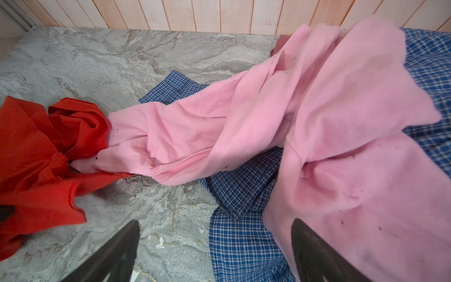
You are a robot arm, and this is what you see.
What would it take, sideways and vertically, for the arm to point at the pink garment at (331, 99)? Right 9.0cm, then up 5.8cm
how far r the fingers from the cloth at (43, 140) Roughly 27.1cm
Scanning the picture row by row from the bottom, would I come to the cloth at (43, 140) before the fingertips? No
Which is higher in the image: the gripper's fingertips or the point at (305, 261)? The gripper's fingertips
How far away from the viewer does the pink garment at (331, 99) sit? Roughly 12.1cm
